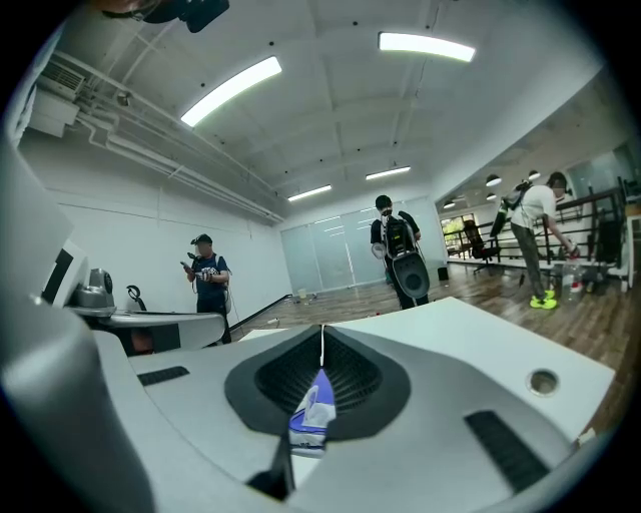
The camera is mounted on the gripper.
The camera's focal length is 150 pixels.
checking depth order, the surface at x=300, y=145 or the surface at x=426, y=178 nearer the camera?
the surface at x=300, y=145
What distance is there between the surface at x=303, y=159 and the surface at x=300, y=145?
about 0.54m
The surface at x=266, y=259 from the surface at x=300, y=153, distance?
about 3.02m
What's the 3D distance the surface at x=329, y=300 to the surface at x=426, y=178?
about 5.01m
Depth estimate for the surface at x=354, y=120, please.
about 2.54m
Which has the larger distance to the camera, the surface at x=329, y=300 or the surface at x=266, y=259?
the surface at x=266, y=259
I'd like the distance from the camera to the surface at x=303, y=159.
about 3.61m
